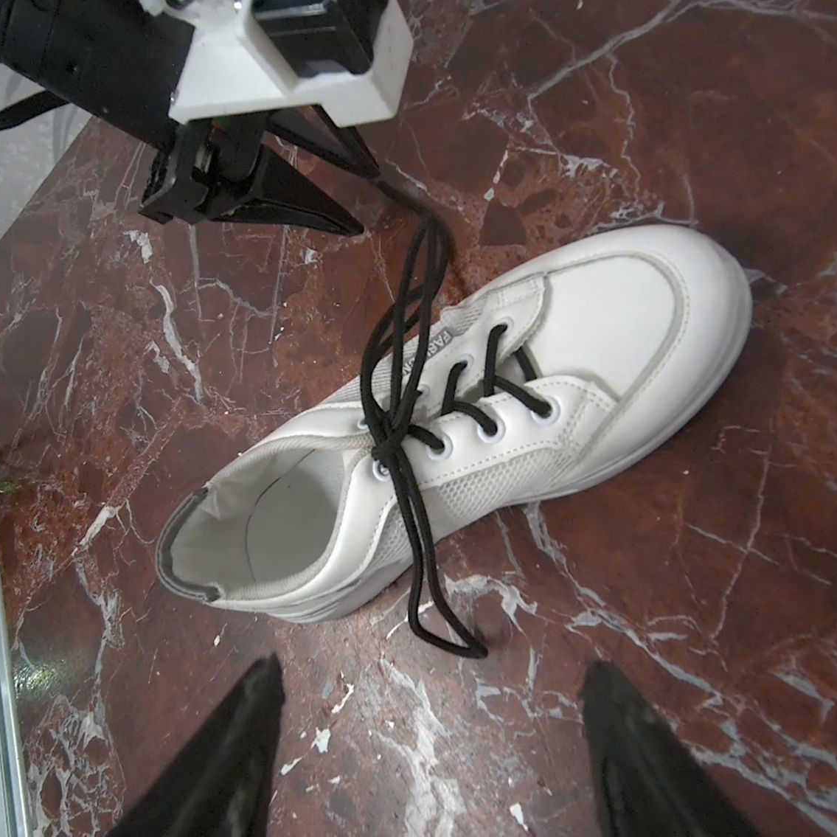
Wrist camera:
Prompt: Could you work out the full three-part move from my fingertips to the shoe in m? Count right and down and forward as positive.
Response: (0.048, -0.016, 0.097)

